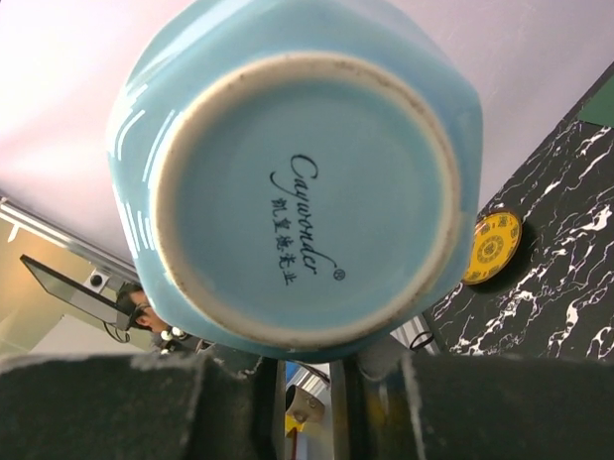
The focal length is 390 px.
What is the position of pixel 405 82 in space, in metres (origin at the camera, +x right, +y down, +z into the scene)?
(0.015, -0.023, 0.061)

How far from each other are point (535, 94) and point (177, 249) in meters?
0.82

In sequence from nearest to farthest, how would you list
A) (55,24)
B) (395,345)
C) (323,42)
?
(323,42) < (395,345) < (55,24)

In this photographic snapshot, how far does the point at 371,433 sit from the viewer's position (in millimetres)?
50

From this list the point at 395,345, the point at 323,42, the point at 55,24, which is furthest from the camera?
the point at 55,24

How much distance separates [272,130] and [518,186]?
2.455 ft

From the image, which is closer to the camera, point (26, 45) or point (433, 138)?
point (433, 138)

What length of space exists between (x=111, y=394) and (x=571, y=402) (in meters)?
0.04

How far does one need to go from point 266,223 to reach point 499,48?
2.534 feet

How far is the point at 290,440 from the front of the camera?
0.87m

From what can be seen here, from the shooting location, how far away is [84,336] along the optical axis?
2444mm

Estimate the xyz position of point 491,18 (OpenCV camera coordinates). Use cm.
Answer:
(31.8, -36.5, 66.2)

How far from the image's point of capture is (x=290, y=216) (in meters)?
0.07

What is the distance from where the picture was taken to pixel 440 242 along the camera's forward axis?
73 mm

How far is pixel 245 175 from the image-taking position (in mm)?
67

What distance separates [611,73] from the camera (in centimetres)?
63.9

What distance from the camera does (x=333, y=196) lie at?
0.226 ft

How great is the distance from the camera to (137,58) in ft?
2.19

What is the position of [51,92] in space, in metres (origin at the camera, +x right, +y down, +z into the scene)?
(-0.465, -0.250, 0.711)

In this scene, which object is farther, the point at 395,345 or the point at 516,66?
the point at 516,66

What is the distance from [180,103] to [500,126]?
0.79 m

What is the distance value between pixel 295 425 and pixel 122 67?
812 mm

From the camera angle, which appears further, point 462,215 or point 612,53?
point 612,53
